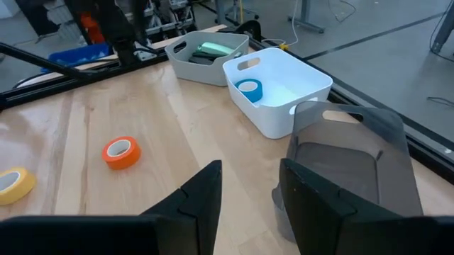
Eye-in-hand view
- To find the blue tape roll in the image after spotting the orange tape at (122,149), should I look right or left?
- Right
- If the image is rotated 180 degrees, which side of the orange tape does the blue tape roll end up on: left or right?
- Left
